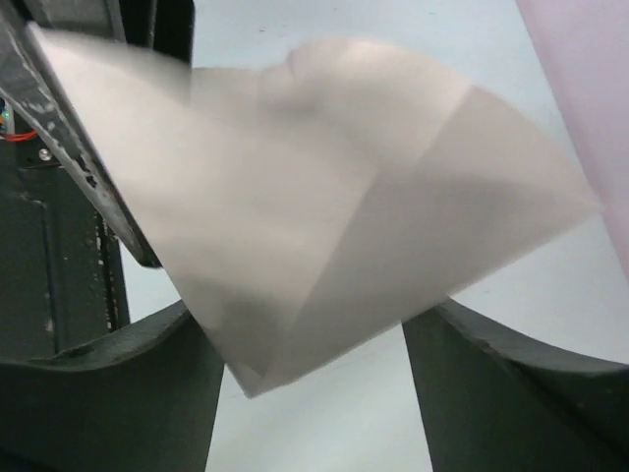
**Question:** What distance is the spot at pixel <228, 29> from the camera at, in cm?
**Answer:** About 57.1 centimetres.

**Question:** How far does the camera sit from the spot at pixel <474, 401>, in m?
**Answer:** About 0.079 metres.

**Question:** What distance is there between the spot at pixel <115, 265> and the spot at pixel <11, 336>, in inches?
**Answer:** About 5.2 inches.

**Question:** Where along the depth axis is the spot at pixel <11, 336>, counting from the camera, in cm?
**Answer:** About 43.3 centimetres.

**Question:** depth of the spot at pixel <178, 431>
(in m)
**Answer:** About 0.091 metres.

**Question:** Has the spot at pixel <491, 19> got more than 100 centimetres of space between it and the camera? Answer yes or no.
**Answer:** No.

